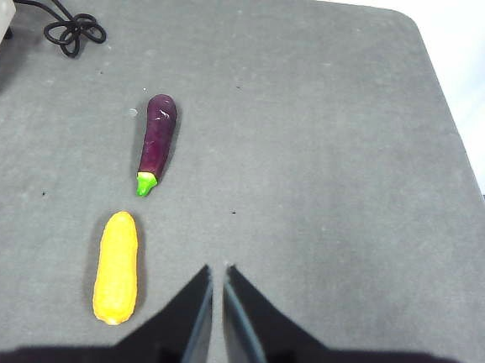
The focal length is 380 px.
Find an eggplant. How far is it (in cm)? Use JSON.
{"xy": [160, 108], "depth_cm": 53.2}
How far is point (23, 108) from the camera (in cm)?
55.0
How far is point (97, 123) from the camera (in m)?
0.556
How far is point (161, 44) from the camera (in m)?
0.664
